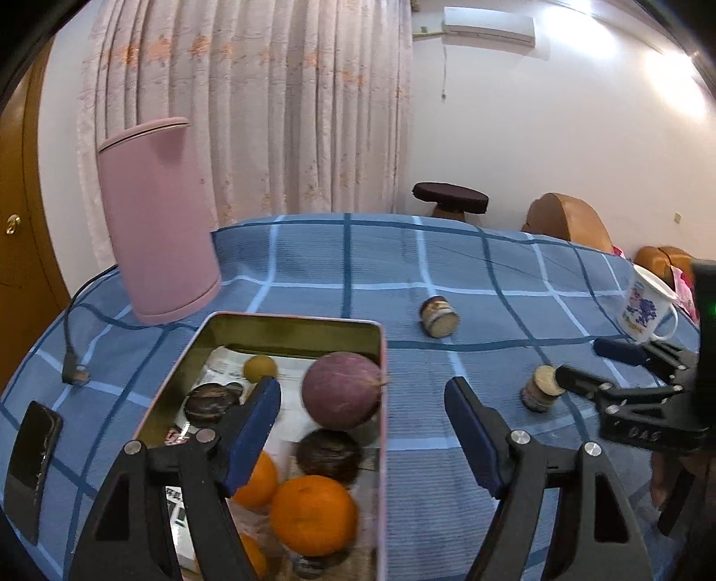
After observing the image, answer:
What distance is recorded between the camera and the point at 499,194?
215.5 cm

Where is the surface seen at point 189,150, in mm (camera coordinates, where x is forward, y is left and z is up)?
(221, 188, 173)

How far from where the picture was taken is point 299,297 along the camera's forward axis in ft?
1.05

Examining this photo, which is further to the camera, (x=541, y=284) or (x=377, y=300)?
(x=541, y=284)

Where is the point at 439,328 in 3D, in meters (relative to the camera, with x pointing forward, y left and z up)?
(0.263, -0.077, -0.020)

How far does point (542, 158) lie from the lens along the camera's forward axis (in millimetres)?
1797

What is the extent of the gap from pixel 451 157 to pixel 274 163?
1.76 metres

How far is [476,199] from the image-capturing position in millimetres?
1805

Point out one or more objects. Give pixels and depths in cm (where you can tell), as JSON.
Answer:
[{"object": "small yellow-green fruit", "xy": [258, 367], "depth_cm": 19.9}, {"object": "purple round fruit", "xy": [342, 388], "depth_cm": 14.7}, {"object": "black phone", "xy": [31, 461]}, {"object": "white printed mug", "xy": [647, 304]}, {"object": "pink tin box", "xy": [382, 402], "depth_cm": 15.2}, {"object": "pink kettle", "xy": [156, 224], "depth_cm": 21.7}]

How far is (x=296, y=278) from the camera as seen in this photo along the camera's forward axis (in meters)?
0.35

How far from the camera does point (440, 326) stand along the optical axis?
26.3cm

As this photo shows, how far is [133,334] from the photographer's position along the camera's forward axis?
0.24 m

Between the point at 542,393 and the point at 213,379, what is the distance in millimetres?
270

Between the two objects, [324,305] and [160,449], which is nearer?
[160,449]

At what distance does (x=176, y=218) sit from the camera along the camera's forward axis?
0.768ft

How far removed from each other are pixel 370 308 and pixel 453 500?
215 millimetres

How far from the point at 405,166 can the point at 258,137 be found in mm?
1651

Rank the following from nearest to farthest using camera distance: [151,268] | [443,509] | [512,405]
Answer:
[443,509], [512,405], [151,268]
